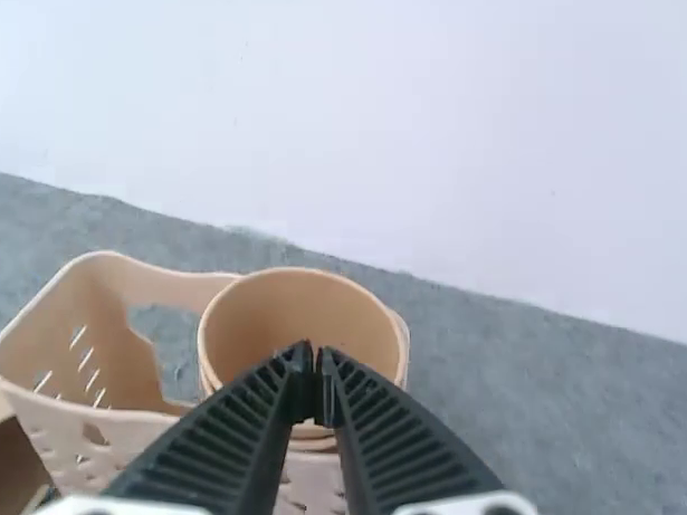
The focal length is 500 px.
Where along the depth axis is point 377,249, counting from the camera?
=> 50.6cm
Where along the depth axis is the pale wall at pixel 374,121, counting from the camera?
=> 42.8cm
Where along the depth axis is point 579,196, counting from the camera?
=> 43.7cm
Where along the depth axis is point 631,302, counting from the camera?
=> 48.4cm
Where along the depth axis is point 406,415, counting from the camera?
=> 9.8cm
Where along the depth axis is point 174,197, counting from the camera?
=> 51.3cm
